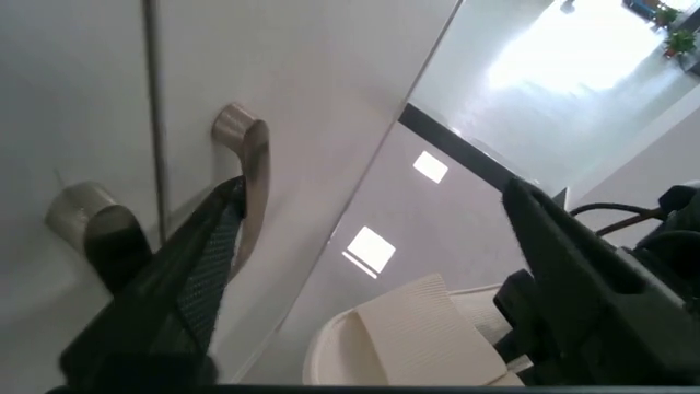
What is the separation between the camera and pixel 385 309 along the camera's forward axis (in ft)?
0.808

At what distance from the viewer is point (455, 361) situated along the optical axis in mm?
220

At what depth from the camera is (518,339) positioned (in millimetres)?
249

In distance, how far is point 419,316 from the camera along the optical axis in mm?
240

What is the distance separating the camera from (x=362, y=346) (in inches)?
9.08

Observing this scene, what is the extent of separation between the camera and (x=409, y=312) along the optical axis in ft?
0.795

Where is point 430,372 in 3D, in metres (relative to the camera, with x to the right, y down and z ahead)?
(0.049, 0.102, 0.215)

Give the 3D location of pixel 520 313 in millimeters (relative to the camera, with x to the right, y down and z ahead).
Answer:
(127, 81, 263)

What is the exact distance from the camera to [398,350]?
8.80 inches

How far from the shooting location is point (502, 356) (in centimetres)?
24.7

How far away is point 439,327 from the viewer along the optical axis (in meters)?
0.235
